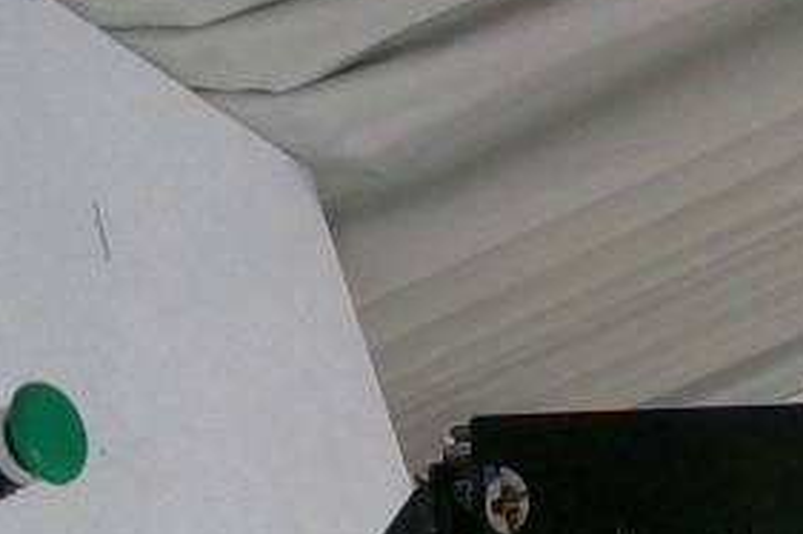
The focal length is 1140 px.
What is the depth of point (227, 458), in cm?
67.4
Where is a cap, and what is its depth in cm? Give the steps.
Pixel: (47, 432)
Edge pixels: (38, 385), (52, 481)
Apparent span = sqrt((52 - 38)^2 + (481 - 385)^2) = 97 px
True span: about 3.5 cm
Depth = focal length * true span / apparent span = 1140 * 3.5 / 97 = 41.1 cm
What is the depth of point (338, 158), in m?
0.93
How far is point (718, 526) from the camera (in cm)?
8.7
